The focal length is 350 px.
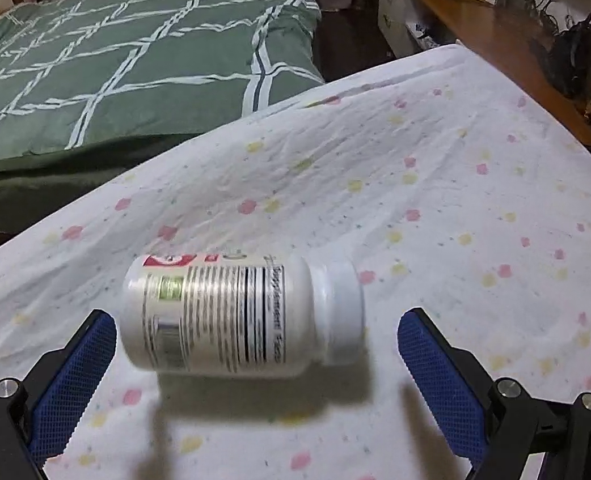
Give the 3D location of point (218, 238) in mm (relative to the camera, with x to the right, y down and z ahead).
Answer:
(-37, 0, 165)

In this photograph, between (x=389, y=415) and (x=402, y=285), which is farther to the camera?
(x=402, y=285)

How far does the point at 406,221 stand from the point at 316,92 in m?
0.103

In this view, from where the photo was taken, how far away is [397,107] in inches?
8.45

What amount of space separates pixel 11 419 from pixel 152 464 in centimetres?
8.1

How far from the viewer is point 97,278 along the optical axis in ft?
0.479

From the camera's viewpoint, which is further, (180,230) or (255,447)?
(180,230)

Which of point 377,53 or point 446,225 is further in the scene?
point 377,53

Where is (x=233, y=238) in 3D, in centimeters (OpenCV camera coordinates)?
(-2.9, -0.1, 16.6)

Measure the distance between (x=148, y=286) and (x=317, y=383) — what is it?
3.03 inches

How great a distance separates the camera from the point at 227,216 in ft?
0.555

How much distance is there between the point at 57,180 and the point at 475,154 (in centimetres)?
65.3

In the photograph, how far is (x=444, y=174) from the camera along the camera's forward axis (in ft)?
0.659

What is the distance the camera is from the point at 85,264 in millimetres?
145

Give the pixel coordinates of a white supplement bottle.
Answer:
[239, 314]

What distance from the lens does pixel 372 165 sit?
0.648 ft

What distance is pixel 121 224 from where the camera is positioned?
15.5cm

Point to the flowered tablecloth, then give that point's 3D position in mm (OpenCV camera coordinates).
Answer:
[370, 196], at (41, -23, 188)

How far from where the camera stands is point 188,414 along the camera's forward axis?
4.88 inches
